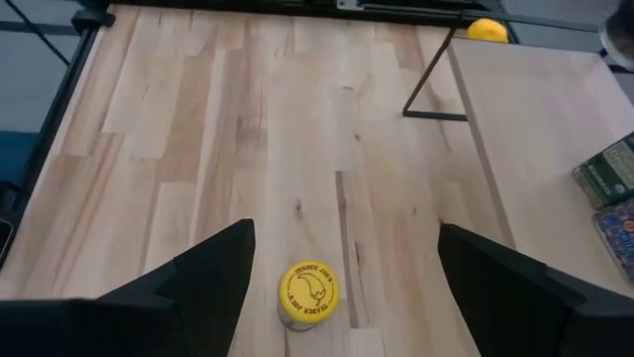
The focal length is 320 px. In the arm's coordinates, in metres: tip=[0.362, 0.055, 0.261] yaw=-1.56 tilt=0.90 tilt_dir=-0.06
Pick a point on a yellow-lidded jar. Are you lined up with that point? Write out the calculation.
Yellow-lidded jar: pixel (309, 286)
Going straight down, the gripper lands at: (314, 311)
Offset right in the image ≈ -0.004 m
Offset up in the image ≈ 0.019 m
Image right, in the arm's axes = (cos(yaw), sin(yaw)) = (cos(-1.56), sin(-1.56)) = (0.011, -1.000)
Image up, in the arm's axes = (-sin(yaw), cos(yaw)) = (1.000, 0.011)
Move = offset right × image right + offset up × image up = -0.004 × (0.011, -1.000) + 0.019 × (1.000, 0.011) = (0.019, 0.004) m
New position = tip + move = (0.362, 0.055) + (0.019, 0.004) = (0.381, 0.059) m
Distance to move = √(0.019² + 0.004²) = 0.019 m
Lined up (within 0.02 m)? 0.019 < 0.02, so yes
